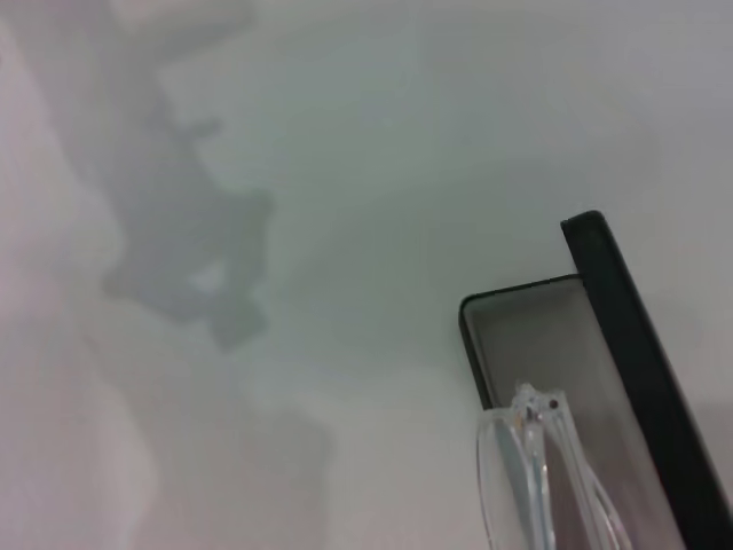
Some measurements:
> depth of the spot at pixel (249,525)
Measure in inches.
About 12.2 in.
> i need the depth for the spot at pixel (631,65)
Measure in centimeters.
About 43.6 cm.
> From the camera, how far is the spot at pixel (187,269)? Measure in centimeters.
About 37.5 cm.
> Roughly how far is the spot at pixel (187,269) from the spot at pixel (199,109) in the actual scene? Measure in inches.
About 4.6 in.
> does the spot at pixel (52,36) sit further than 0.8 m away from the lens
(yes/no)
No.
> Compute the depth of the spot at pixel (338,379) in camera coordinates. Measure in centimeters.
About 34.0 cm.
